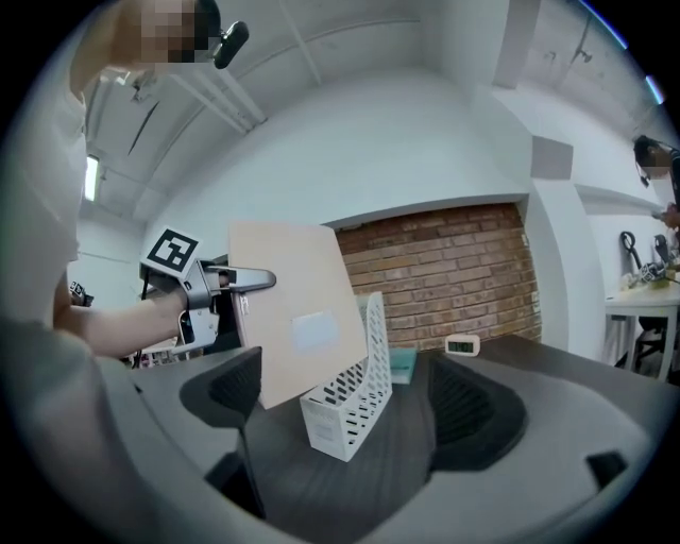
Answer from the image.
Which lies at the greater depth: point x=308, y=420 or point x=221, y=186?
point x=221, y=186
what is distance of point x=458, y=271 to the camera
67.1 cm
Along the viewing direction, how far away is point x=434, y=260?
71.3 cm
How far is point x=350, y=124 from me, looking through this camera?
80.4 cm
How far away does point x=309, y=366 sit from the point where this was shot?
24.5 cm
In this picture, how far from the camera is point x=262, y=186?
92.7 cm
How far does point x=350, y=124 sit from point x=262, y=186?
69.6 cm
